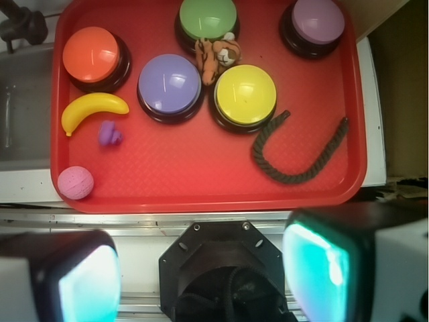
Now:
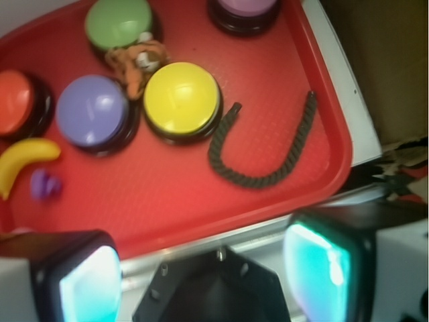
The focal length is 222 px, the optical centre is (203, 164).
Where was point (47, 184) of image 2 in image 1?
[113, 134]
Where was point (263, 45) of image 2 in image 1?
[317, 69]
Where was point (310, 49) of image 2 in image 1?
[354, 84]
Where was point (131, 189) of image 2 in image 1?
[181, 157]
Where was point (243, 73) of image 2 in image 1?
[296, 88]
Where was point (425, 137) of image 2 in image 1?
[424, 178]
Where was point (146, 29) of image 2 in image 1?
[230, 30]
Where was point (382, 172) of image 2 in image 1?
[383, 197]
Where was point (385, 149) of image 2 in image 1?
[389, 180]
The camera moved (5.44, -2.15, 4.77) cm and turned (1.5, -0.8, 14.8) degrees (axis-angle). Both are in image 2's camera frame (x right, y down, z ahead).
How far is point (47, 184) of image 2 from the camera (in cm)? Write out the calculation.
In image 1: (113, 134)
Lens distortion: too large to triangulate
Depth ≈ 23.3 cm
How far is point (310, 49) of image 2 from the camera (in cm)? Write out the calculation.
In image 1: (354, 84)
Lens distortion: too large to triangulate
Depth ≈ 23.5 cm
